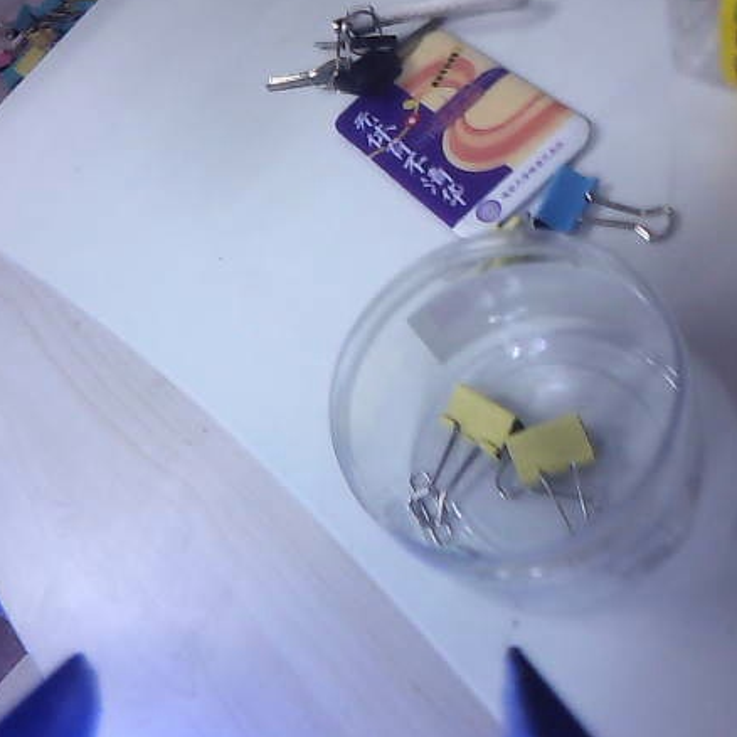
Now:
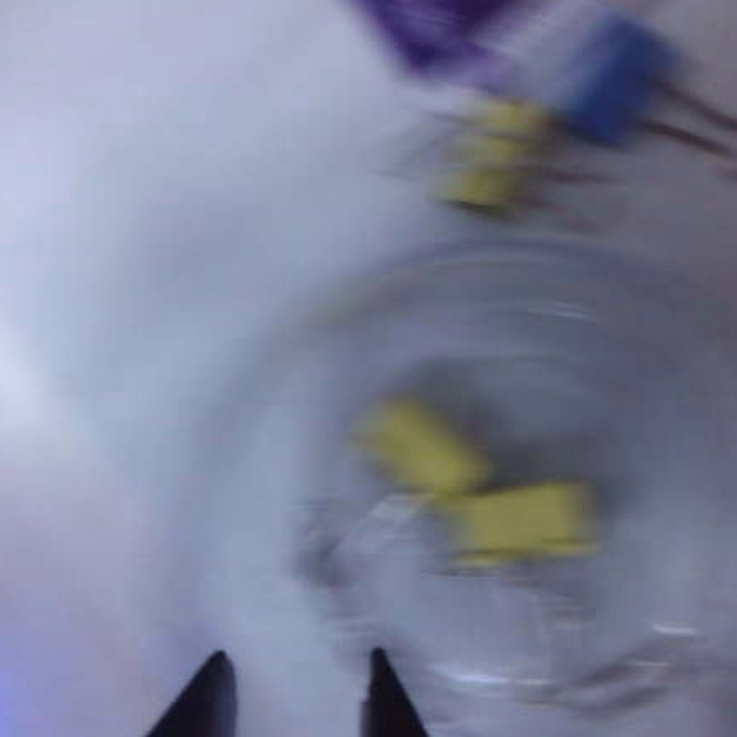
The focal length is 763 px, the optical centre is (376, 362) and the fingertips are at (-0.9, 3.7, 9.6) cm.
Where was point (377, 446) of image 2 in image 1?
[446, 417]
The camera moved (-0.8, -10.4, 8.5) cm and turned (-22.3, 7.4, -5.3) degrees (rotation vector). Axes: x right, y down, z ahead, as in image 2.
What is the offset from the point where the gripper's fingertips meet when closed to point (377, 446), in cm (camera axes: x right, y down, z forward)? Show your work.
In image 1: (446, 417)
Lens distortion: small
Corrected for the turn = (446, 417) rotated by (22.3, -7.4, 5.3) degrees = (356, 114)
Parallax in y = 114 − 446 = -332 px
Pixels from centre = 114 − 362 = -248 px
Depth = (focal length × move down − pixels from centre × move ahead) ÷ parallax = (763 × (-10.4) − (-248) × 8.5) ÷ (-332) = (-7935.2 − (-2108)) ÷ (-332) = -5827.2 ÷ (-332) = 17.6 cm
Right of the camera = (x − centre x) × depth ÷ focal length = (377 − 376) × 17.6 ÷ 763 = 0.0 cm
Down from the camera = (y − centre y) × depth ÷ focal length = (446 − 362) × 17.6 ÷ 763 = 1.9 cm
Offset = (right, down, depth) − fingertips = (0.0, 1.9, 17.6) − (-0.9, 3.7, 9.6) = (0.9, -1.8, 8.0) cm
Would the fingertips close on that exact spot? no
